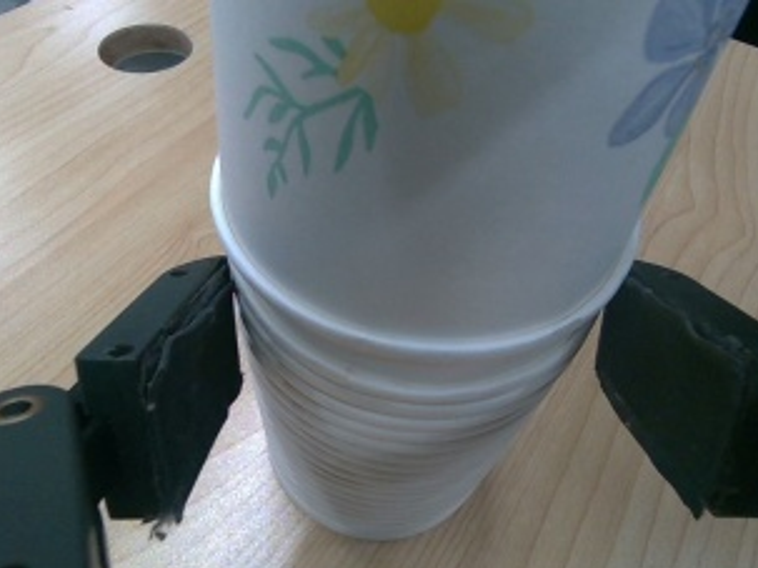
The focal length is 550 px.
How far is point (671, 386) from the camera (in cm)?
8.3
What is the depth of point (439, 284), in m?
0.063
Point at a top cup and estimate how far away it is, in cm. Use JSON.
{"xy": [449, 131], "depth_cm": 5.0}
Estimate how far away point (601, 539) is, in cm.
16.6
